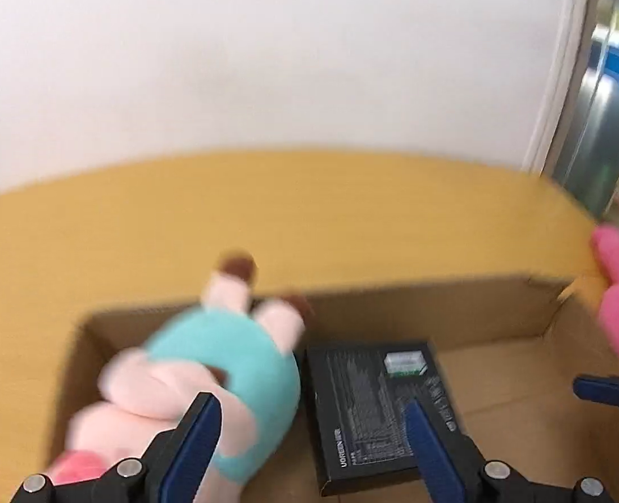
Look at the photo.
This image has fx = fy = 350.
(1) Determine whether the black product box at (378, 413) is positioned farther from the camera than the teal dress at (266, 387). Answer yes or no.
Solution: yes
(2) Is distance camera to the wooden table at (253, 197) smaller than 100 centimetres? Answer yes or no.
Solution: yes
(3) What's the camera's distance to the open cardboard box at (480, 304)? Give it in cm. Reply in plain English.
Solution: From the viewpoint of this photo, the open cardboard box at (480, 304) is 27.8 centimetres away.
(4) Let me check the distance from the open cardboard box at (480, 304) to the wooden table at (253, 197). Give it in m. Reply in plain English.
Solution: The distance separating the open cardboard box at (480, 304) and the wooden table at (253, 197) is roughly 0.344 metres.
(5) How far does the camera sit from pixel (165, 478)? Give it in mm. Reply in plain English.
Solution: Pixel (165, 478) appears at a camera distance of 65 millimetres.
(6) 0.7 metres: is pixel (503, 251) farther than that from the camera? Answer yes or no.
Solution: no
